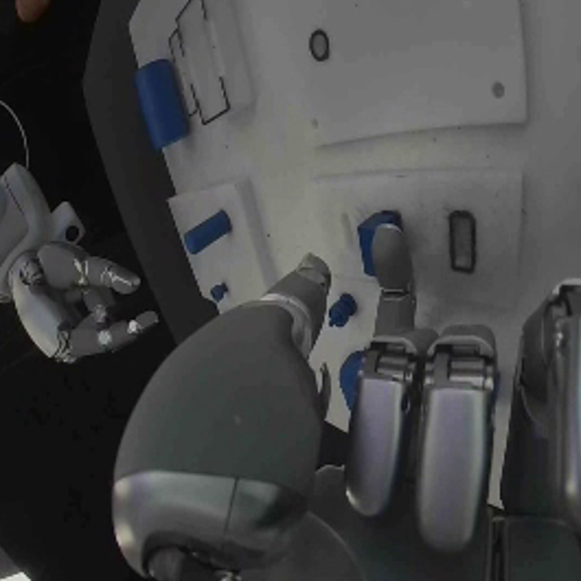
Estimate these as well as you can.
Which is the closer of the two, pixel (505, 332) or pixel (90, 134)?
Pixel (505, 332).
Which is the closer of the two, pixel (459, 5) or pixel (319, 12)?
Pixel (459, 5).
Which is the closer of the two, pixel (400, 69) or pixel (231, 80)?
Pixel (400, 69).
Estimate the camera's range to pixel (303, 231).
~20.4 cm.
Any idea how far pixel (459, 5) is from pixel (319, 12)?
~6.6 cm.
